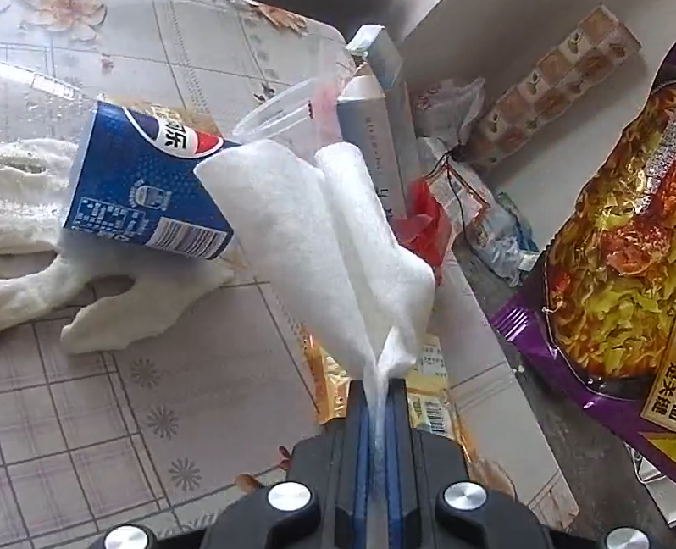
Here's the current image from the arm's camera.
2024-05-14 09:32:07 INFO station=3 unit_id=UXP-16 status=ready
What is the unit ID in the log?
The unit ID is UXP-16.

Work out how far the blue Pepsi label at [139, 182] is from the folded white tissue at [324, 230]. Give it in mm. Answer in a sentence.
In the real scene, the blue Pepsi label at [139, 182] and the folded white tissue at [324, 230] are separated by 122 mm, point to point.

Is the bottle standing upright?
No, the bottle is lying on its side.

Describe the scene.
A cluttered table with a patterned cover holds a bottle with a blue label, a white glove, boxes and packaging. A gripper is in the foreground, and a purple-edged food package with a picture of noodles is on the right. Plastic bags and other items sit beyond the table.

Need depth of the folded white tissue at [324, 230] from the camera. Give it in mm. Answer in a sentence.
The folded white tissue at [324, 230] lies at roughly 136 mm from the camera.

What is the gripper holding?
It is holding a soft white tissue or cloth.

